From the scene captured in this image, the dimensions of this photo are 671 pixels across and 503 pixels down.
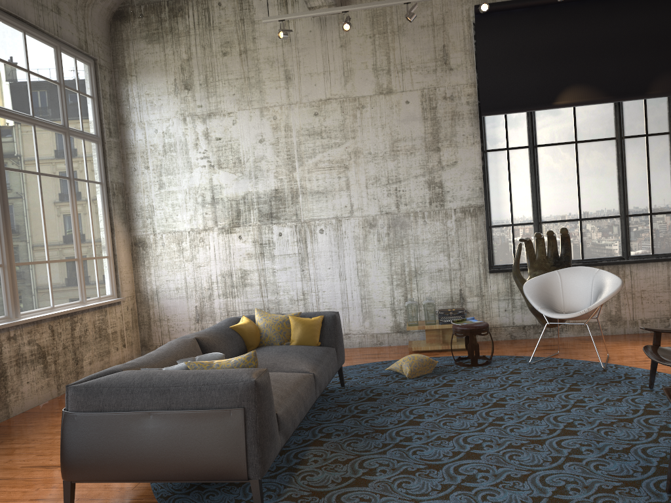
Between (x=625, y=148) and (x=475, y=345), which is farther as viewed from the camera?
(x=625, y=148)

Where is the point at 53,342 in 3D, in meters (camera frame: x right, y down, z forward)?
(-3.28, 0.84, 6.75)

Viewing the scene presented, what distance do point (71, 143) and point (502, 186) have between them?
18.8 ft

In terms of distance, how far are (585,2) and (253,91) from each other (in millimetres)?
4568

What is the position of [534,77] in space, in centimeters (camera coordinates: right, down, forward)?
(263, -255, 769)

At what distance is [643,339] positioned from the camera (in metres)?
7.33

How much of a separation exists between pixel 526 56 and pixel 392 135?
201cm

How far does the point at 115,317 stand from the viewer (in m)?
8.12

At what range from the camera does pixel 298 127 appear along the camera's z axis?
821cm

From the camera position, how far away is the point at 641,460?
12.2 ft

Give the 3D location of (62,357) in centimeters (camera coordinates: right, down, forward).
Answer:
(-324, 103, 689)

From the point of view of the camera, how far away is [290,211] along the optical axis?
830cm

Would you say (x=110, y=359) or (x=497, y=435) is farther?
(x=110, y=359)

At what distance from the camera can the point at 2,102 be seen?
6291mm

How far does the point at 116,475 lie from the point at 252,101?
6.06 metres

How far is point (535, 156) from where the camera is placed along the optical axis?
7.85 metres

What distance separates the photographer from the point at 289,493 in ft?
11.9

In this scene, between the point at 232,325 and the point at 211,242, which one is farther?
the point at 211,242

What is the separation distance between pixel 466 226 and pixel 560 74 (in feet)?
7.61

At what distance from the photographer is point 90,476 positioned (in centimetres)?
344

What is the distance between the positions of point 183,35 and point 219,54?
601mm

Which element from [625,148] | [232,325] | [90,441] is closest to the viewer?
[90,441]

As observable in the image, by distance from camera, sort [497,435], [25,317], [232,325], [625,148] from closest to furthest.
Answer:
[497,435], [232,325], [25,317], [625,148]
